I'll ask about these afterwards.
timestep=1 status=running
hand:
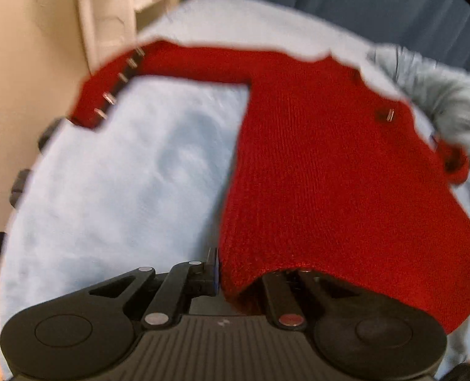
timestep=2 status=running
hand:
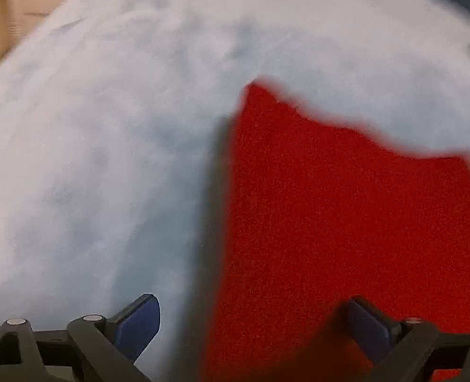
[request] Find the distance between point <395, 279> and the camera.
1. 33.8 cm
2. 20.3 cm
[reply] 2
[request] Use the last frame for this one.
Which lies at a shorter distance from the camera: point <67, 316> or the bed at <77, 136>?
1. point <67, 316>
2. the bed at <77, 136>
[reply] 1
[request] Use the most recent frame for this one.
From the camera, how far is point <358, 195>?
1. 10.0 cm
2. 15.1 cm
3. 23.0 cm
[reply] 3
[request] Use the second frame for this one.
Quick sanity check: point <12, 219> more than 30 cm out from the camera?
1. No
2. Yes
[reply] 1
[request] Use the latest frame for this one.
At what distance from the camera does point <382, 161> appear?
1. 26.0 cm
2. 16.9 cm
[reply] 1
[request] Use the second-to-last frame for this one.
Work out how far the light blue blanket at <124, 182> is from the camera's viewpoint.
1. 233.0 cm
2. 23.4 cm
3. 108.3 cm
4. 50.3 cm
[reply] 2
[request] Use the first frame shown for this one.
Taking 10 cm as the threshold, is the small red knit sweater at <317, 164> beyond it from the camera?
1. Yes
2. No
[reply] 1
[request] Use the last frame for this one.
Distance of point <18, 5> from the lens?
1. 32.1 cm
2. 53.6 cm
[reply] 2
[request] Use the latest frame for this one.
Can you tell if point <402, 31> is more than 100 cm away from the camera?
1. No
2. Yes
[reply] 1
